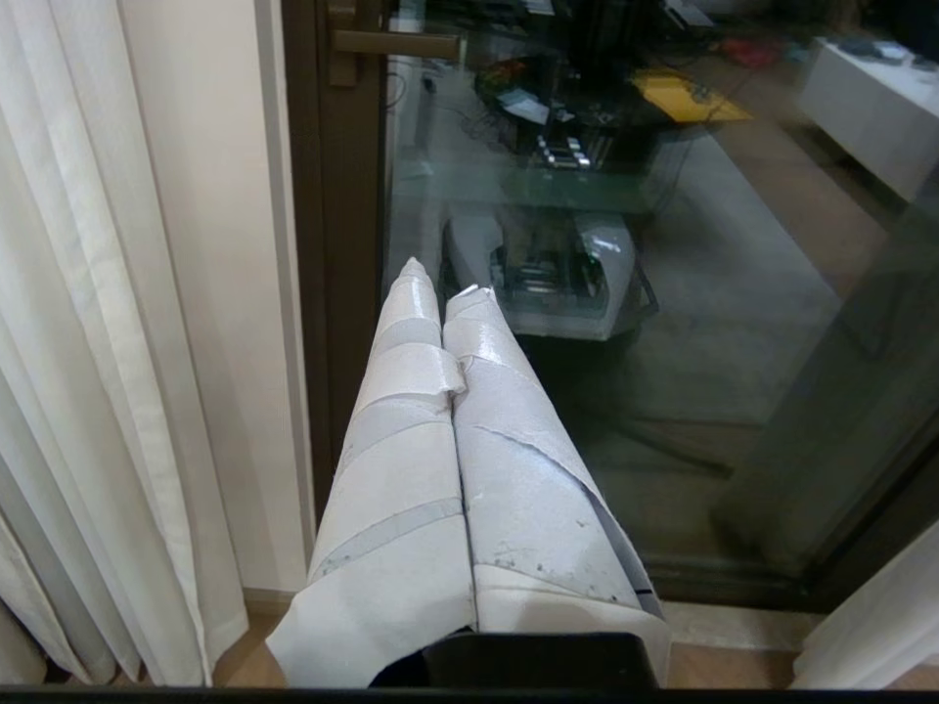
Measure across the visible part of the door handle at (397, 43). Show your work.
True size ≈ 11.8 cm
Opposite edges: (330, 43), (459, 43)
Size in the image = 459 - 330 = 129 px
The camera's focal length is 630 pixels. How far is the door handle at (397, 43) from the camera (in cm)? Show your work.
Depth = focal length · true size / size in the image = 630 · 11.8 / 129 = 57.6 cm
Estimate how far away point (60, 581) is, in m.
0.848
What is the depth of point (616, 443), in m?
1.024
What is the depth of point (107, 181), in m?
0.547
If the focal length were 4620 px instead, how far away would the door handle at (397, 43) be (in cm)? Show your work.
Depth = focal length · true size / size in the image = 4620 · 11.8 / 129 = 422.6 cm
